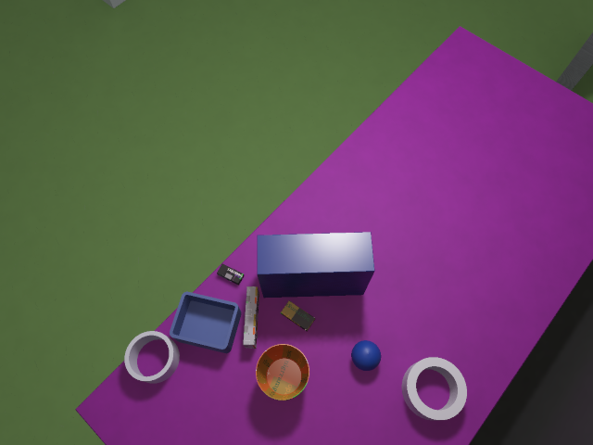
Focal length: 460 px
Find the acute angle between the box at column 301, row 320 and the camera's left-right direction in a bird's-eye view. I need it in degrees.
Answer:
34
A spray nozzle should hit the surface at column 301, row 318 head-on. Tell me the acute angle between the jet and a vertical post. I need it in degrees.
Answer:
1
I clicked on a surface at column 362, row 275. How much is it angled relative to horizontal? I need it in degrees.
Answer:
89
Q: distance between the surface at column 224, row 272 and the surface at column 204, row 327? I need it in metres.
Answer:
0.12
